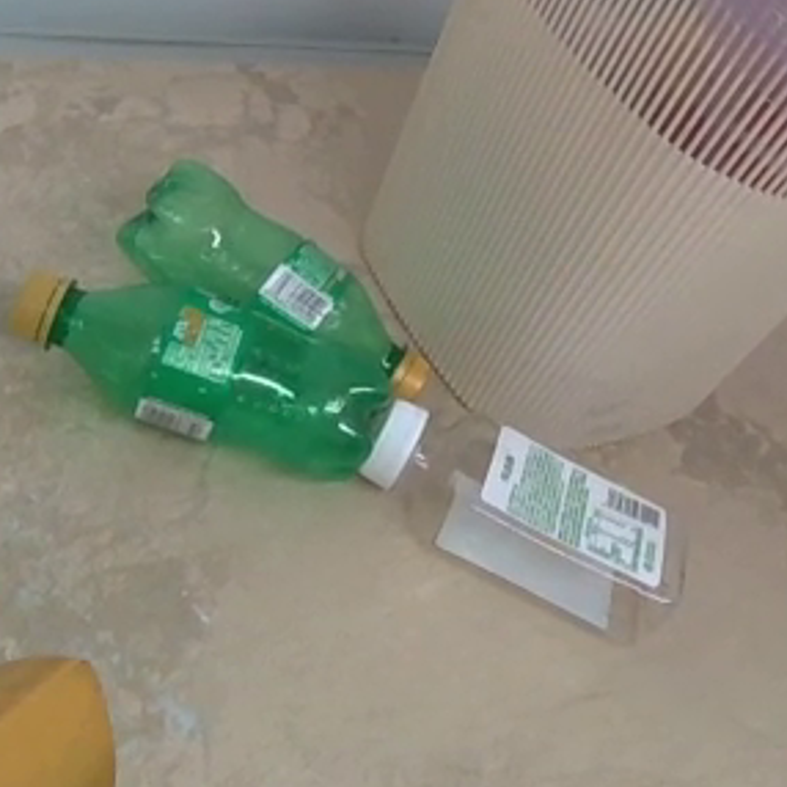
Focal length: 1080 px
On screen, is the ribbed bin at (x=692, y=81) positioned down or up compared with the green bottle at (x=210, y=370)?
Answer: up
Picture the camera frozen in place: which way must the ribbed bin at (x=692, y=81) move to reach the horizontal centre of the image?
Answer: left
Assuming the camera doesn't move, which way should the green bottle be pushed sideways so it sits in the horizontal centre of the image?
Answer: right
